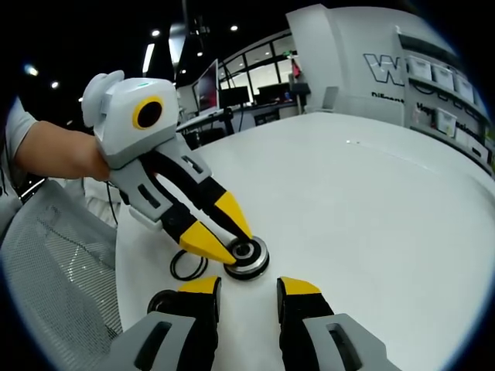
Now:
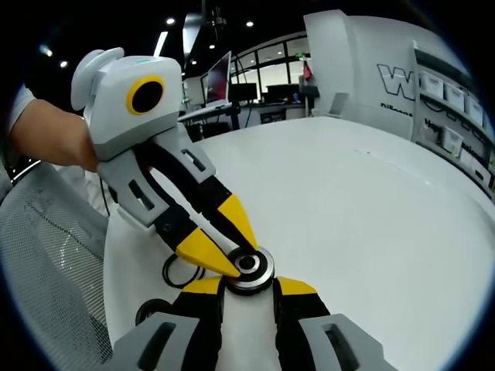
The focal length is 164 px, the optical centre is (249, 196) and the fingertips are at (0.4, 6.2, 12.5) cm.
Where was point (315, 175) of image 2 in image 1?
[307, 170]
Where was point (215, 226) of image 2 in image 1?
[214, 220]
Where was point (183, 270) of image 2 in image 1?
[188, 264]
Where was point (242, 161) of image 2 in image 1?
[237, 163]
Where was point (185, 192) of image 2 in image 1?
[186, 191]
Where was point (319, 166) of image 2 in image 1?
[310, 161]
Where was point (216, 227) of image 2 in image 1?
[215, 221]
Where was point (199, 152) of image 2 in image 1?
[197, 158]
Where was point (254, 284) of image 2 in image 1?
[249, 268]
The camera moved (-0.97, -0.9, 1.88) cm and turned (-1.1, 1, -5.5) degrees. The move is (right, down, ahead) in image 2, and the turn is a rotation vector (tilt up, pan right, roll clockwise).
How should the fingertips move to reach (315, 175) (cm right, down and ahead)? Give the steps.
Same point in image 1: (307, 170)
Lens distortion: small
Corrected for the turn = (307, 170) rotated by (1.1, -1, 5.5) degrees = (306, 172)
Disparity in x = 306 - 315 = -9 px, too small to triangulate
Depth: about 26.5 cm
Right of the camera: about 11.3 cm
Down from the camera: about -3.6 cm
From the fingertips = (right, down, depth) - fingertips = (11.3, -3.6, 26.5) - (0.4, 6.2, 12.5) = (10.9, -9.8, 14.0) cm
Is that point where the fingertips would close? no
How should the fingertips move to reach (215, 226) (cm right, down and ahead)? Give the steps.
Same point in image 1: (214, 220)
Lens distortion: small
Corrected for the turn = (214, 220) rotated by (1.1, -1, 5.5) degrees = (209, 213)
Disparity in y = 213 - 226 = -13 px
Pixels from centre = 213 - 196 = 17 px
Depth = (focal length * move down - pixels from centre * move ahead) / disparity = (164 * (-0.9) - 17 * 1.88) / (-13) = (-147.6 - 31.96) / (-13) = -179.56 / (-13) = 13.8 cm
Right of the camera = (x - centre x) * depth / focal length = (215 - 249) * 13.8 / 164 = -2.9 cm
Down from the camera = (y - centre y) * depth / focal length = (226 - 196) * 13.8 / 164 = 2.5 cm
From the fingertips = (right, down, depth) - fingertips = (-2.9, 2.5, 13.8) - (0.4, 6.2, 12.5) = (-3.3, -3.7, 1.3) cm
Is that point where the fingertips would close? no
